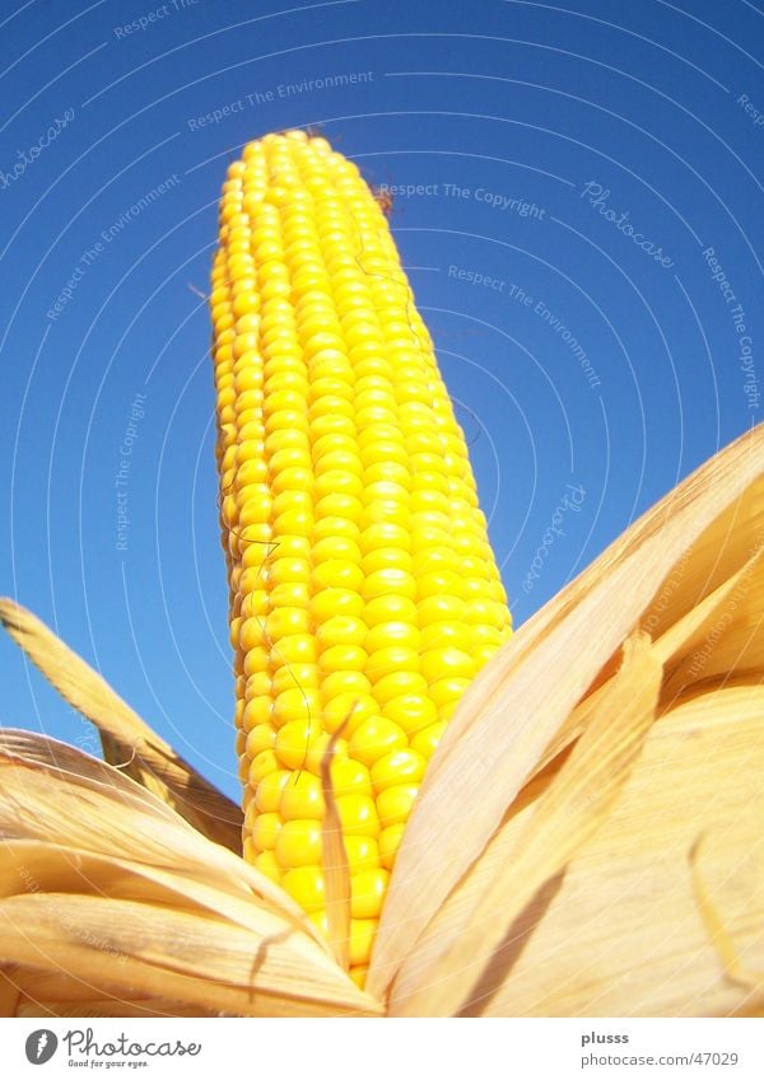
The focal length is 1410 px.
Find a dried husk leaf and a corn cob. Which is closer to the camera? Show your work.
Dried husk leaf: at (539, 845), depth ≈ 19.3 cm
Corn cob: at (338, 519), depth ≈ 26.2 cm
Compare the depths: 19.3 < 26.2
Closer: dried husk leaf
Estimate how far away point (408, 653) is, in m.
0.243
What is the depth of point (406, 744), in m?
0.233
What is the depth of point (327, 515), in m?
0.264
